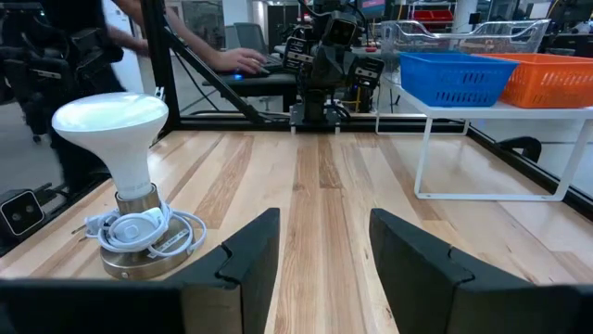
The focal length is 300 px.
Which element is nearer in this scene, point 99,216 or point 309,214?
point 99,216

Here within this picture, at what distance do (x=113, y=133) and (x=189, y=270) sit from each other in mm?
230

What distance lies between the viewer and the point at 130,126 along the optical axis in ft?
0.82

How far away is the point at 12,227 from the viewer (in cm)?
35.0

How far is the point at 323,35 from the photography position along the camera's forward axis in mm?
528

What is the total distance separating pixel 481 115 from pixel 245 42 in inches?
124.51

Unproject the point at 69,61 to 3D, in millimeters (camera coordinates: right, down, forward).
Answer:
(-462, -218, 604)

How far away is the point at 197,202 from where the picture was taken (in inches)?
17.51

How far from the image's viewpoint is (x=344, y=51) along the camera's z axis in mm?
535

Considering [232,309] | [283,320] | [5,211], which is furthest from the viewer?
[5,211]

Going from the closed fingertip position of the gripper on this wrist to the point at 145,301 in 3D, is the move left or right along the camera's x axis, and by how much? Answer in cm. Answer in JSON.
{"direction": "left", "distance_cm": 2.8}

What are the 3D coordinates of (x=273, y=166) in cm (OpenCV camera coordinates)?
(-4.5, -0.5, 56.2)

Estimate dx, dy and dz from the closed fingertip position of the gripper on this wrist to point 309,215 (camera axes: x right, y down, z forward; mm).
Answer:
(6, 45, 306)

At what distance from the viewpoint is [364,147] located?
651mm

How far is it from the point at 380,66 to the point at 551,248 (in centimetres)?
38.6

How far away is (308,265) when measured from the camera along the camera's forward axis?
32.9cm

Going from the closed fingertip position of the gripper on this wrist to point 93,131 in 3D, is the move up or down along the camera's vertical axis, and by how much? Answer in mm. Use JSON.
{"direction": "up", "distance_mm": 49}

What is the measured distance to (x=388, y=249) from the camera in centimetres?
8.7

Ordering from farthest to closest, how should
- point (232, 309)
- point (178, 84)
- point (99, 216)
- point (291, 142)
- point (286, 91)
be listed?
point (286, 91) > point (178, 84) > point (291, 142) > point (99, 216) > point (232, 309)

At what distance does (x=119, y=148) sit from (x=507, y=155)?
649mm

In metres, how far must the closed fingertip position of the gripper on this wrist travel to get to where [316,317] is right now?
0.20

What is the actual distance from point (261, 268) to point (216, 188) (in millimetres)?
426

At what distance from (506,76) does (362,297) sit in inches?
12.93

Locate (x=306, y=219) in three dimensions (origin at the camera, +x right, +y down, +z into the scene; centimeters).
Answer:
(1.1, 6.7, 40.8)

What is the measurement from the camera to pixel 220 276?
0.06 meters

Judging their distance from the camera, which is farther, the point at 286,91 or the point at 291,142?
the point at 286,91
